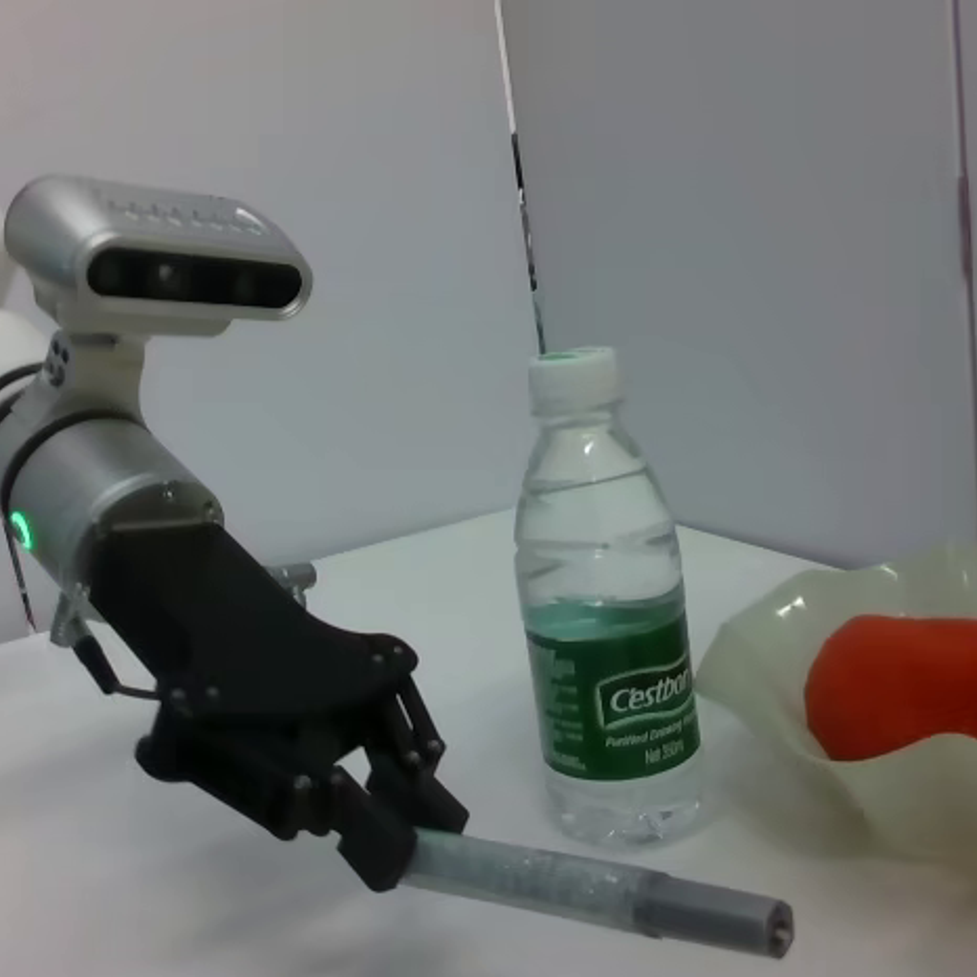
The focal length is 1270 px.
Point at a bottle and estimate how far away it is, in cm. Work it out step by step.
Pixel: (606, 632)
Opposite edges: (571, 351), (633, 846)
Apparent size = sqrt((633 - 571)^2 + (846 - 351)^2) = 499 px
Physical size: about 17.8 cm
Distance = focal length * physical size / apparent size = 1270 * 17.8 / 499 = 45.3 cm
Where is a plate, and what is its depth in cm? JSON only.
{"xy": [776, 653], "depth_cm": 51.3}
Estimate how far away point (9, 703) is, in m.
0.715
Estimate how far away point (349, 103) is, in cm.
88.6
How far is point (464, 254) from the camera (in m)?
0.938
